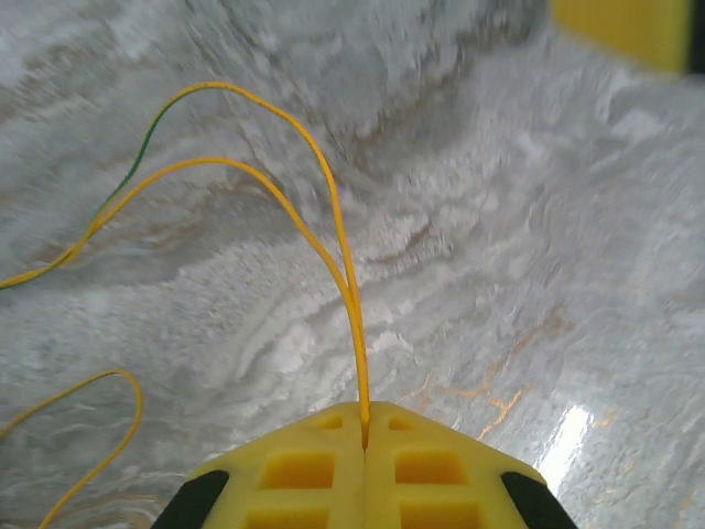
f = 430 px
- Judging from the image, how far is pixel [20, 472] from pixel [489, 392]? Answer in centimetres. Return JSON.
- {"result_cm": 20.2}
- How far does the camera sit from pixel [269, 155]? Answer in centimetres. Return JSON.
- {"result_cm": 22.7}
- Is pixel [43, 208] more remote from the camera than pixel [20, 472]? Return JSON.
- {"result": true}
- How far away does pixel [641, 174] sit from the point where this was shot? Answer in centimetres. Return JSON.
- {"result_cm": 24.1}
- Tell me if pixel [446, 96] is farther away than pixel [288, 364]. Return JSON.
- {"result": true}
